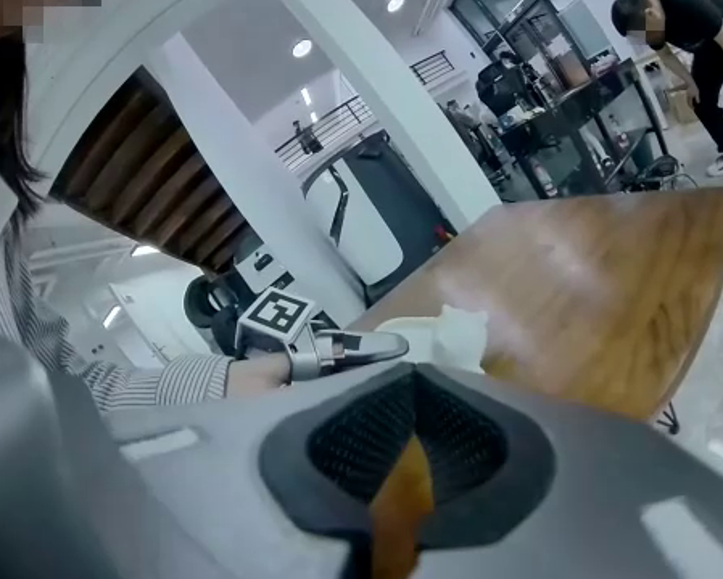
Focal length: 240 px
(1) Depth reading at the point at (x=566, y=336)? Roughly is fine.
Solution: 19 cm
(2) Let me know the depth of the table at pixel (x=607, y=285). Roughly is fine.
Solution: 18 cm
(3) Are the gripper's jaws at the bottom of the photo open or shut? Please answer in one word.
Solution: Open
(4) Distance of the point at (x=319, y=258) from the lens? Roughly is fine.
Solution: 164 cm
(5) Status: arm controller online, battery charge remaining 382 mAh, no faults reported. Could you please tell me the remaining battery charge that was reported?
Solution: 382 mAh
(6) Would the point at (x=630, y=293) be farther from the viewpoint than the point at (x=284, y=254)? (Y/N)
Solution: N
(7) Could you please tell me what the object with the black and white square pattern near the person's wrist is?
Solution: It is a fiducial marker, mounted on a device by the person's hand.
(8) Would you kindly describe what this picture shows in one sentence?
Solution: A tilted wide-angle view of an indoor workspace shows a person in a striped sleeve using a gripper device beside a brown wooden surface, with white pillars, a staircase and another person in the background.
